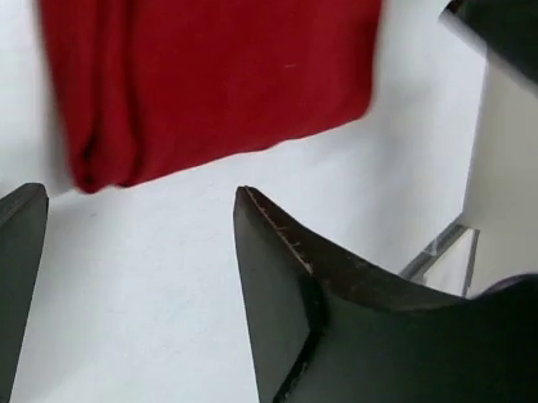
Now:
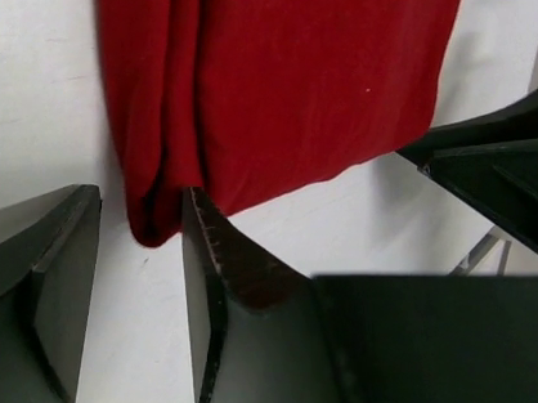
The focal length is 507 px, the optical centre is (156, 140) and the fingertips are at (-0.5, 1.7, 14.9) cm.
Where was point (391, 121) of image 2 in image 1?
[323, 100]
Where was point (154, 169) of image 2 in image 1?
[89, 128]
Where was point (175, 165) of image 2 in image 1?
[108, 127]
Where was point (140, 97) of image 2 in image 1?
[76, 67]
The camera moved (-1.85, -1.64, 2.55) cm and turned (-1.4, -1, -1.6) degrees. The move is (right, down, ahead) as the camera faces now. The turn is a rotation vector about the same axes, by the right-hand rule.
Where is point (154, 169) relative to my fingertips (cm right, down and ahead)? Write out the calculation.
Same point in image 1: (89, 128)
Lens distortion: small
With the camera's turn undone = (89, 128) rotated by (1.4, 1, 1.6) degrees = (98, 114)
Shift in x = 98 − 154 = -56 px
Pixels from centre = 98 − 156 = -58 px
Depth = (focal length × move right − pixels from centre × move ahead) ÷ shift = (507 × (-1.85) − (-58) × 2.55) ÷ (-56) = (-937.95 − (-147.9)) ÷ (-56) = -790.05 ÷ (-56) = 14.1 cm
Right of the camera = (x − centre x) × depth ÷ focal length = (154 − 156) × 14.1 ÷ 507 = -0.1 cm
Down from the camera = (y − centre y) × depth ÷ focal length = (169 − 140) × 14.1 ÷ 507 = 0.8 cm
From the fingertips = (right, down, depth) − fingertips = (-0.1, 0.8, 14.1) − (-0.5, 1.7, 14.9) = (0.4, -0.9, -0.8) cm
Between the fingers? maybe
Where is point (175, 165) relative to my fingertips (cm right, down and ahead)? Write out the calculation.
Same point in image 1: (108, 127)
Lens distortion: small
With the camera's turn undone = (108, 127) rotated by (1.4, 1, 1.6) degrees = (117, 113)
Shift in x = 117 − 175 = -58 px
Pixels from centre = 117 − 156 = -39 px
Depth = (focal length × move right − pixels from centre × move ahead) ÷ shift = (507 × (-1.85) − (-39) × 2.55) ÷ (-58) = (-937.95 − (-99.45)) ÷ (-58) = -838.5 ÷ (-58) = 14.5 cm
Right of the camera = (x − centre x) × depth ÷ focal length = (175 − 156) × 14.5 ÷ 507 = 0.5 cm
Down from the camera = (y − centre y) × depth ÷ focal length = (165 − 140) × 14.5 ÷ 507 = 0.7 cm
From the fingertips = (right, down, depth) − fingertips = (0.5, 0.7, 14.5) − (-0.5, 1.7, 14.9) = (1.0, -1.0, -0.4) cm
Between the fingers? yes
